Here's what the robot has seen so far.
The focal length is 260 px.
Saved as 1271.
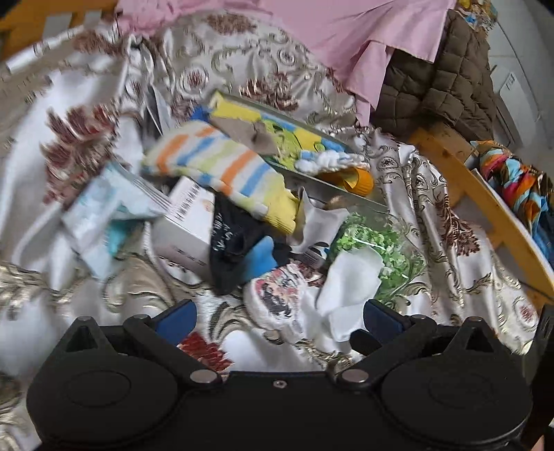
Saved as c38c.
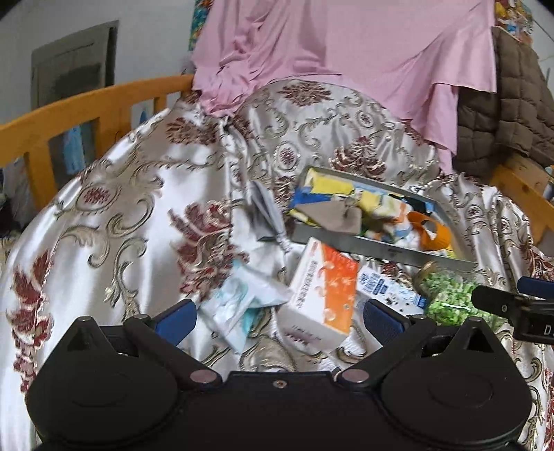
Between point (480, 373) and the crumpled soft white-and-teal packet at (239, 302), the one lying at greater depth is the crumpled soft white-and-teal packet at (239, 302).
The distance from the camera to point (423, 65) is 0.790m.
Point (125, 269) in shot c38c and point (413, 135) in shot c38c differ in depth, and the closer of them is point (125, 269) in shot c38c.
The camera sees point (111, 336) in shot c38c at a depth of 0.078m.
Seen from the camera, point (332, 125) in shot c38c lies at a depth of 0.638m.
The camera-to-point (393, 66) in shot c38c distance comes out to 0.853m.
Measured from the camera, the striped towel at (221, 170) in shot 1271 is 0.228m away.
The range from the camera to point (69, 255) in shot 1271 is 0.139m.
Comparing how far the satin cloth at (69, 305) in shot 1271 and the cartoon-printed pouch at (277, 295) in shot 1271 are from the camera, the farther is the cartoon-printed pouch.
